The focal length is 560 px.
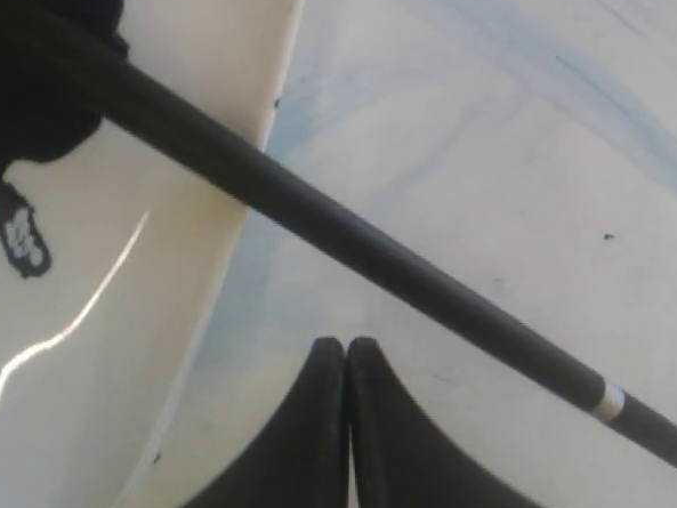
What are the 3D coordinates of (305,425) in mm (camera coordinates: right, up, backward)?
(-5, -26, -86)

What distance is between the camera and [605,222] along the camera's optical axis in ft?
0.577

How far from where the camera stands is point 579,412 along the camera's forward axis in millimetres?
179

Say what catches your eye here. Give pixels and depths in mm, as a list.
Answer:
- plate (142,327): 140 mm

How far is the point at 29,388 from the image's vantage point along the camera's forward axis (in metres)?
0.135

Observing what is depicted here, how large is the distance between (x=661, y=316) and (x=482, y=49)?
0.340 ft

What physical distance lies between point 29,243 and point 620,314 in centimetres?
16.9

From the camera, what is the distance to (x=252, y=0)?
5.42 inches

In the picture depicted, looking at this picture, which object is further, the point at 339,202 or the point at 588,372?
the point at 588,372

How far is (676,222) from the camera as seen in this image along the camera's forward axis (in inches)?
7.20

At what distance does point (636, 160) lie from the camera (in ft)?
0.580

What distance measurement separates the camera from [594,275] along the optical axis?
0.579 feet

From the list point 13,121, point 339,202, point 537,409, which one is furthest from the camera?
point 537,409

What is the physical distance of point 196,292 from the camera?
0.144 metres

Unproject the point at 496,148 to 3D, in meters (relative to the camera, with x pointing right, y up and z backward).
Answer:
(0.046, 0.031, -0.164)

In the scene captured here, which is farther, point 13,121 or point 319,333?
point 319,333

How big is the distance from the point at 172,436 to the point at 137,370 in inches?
0.80

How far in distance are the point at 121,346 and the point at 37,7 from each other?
8.1 cm
